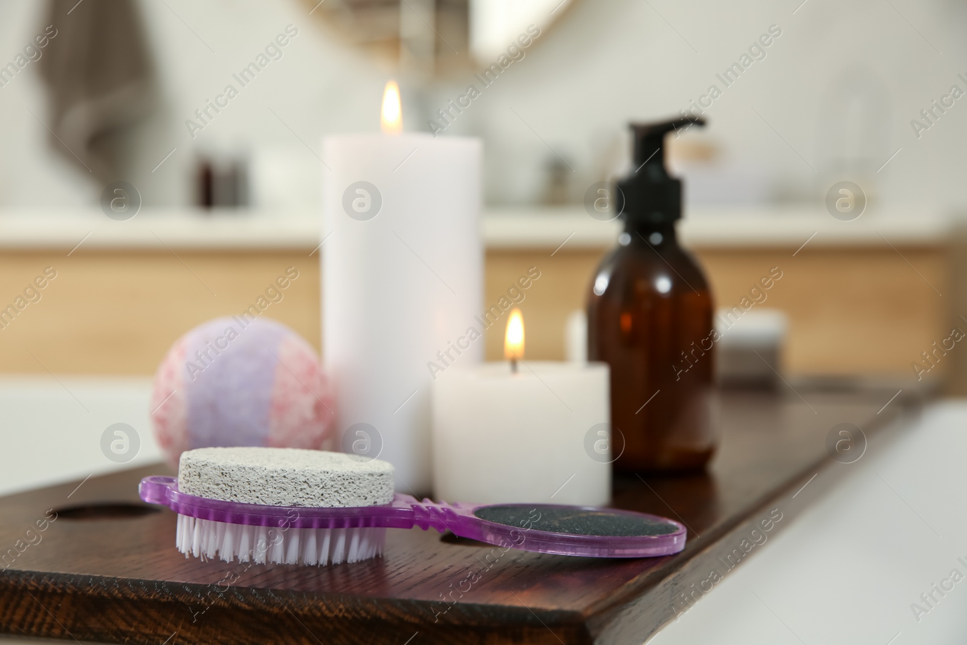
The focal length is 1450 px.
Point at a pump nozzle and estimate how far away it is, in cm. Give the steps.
Position in the image: (653, 175)
Edges: (643, 222), (663, 121)
Span in the image = sqrt((663 - 643)^2 + (222 - 121)^2) = 103 px
Actual span ≈ 5.1 cm
Distance from the camera = focal length * actual span / span in the image = 1450 * 5.1 / 103 = 71.8 cm
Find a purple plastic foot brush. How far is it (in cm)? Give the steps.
Position in the image: (364, 509)
Edges: (139, 490), (685, 537)
Span in the image = sqrt((685 - 139)^2 + (537 - 490)^2) = 548 px
Actual span ≈ 20.0 cm
Distance from the camera = focal length * actual span / span in the image = 1450 * 20.0 / 548 = 52.9 cm
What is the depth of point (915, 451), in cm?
96.1
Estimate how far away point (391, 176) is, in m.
0.663
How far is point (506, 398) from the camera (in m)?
0.615
